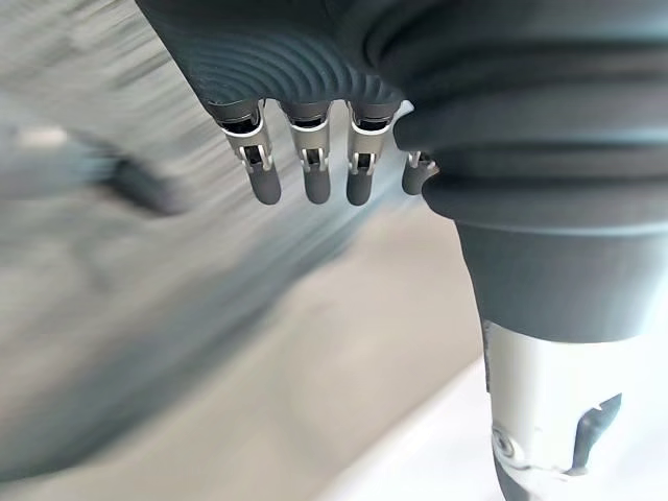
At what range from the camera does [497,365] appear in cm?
7.7

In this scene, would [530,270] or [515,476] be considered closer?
[530,270]

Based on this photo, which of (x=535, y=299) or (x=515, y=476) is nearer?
(x=535, y=299)

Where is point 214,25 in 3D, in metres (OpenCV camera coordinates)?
(-0.029, -0.053, 0.071)

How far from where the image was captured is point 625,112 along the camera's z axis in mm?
44

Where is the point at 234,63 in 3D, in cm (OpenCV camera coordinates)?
(-2.8, -5.1, 8.1)

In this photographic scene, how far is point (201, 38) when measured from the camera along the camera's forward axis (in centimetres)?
7.5

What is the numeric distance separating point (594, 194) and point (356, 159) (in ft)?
0.388

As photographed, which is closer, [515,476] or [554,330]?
[554,330]

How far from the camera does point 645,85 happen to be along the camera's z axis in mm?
43

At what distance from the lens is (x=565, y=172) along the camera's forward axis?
51 millimetres

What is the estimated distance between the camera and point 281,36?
0.233 feet

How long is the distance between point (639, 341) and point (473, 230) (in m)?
0.038

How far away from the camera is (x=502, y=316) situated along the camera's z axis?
0.225ft

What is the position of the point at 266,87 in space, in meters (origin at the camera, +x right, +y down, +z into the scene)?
(-0.022, -0.049, 0.090)

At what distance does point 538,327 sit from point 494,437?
0.047 metres

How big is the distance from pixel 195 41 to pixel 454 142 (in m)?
0.067

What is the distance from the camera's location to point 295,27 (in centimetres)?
6.8

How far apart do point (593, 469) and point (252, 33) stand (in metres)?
0.136

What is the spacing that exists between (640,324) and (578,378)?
0.051 feet

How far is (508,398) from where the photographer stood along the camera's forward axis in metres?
0.079
